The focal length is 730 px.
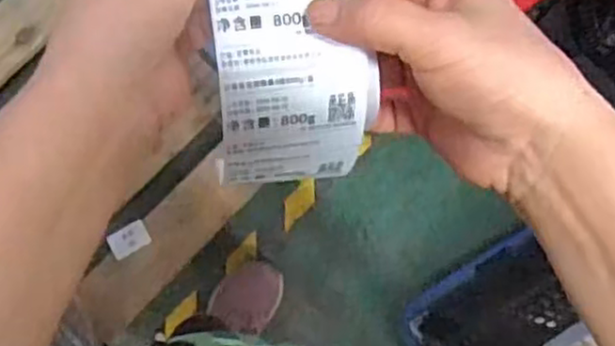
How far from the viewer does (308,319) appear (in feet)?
4.20

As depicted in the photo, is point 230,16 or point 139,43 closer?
point 139,43

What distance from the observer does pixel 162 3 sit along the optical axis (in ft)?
0.84

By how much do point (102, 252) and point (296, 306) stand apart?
351 mm

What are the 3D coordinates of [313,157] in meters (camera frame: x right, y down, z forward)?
(0.002, -0.007, 0.323)

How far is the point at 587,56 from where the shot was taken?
3.427 ft

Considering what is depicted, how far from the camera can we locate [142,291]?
1148 mm

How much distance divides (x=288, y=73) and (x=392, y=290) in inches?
41.30

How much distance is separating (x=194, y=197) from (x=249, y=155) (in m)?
0.86

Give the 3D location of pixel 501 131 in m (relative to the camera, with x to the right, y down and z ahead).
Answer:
(0.070, -0.015, 0.264)

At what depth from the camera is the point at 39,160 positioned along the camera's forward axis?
241 millimetres

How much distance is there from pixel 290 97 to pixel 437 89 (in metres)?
0.06

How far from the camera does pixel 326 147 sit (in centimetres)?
32.0

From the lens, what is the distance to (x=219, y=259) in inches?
48.76

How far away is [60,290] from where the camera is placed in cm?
26.6

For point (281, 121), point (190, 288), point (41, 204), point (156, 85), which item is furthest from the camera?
point (190, 288)

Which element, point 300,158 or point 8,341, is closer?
point 8,341

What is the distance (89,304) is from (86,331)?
0.328ft

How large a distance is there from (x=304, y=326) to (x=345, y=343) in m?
0.08

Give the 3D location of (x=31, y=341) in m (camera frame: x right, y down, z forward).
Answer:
(-0.099, 0.060, 0.260)

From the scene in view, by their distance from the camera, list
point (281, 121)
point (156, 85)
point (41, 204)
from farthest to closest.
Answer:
point (281, 121)
point (156, 85)
point (41, 204)

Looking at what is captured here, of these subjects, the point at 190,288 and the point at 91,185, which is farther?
the point at 190,288

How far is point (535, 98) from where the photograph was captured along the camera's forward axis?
256 millimetres
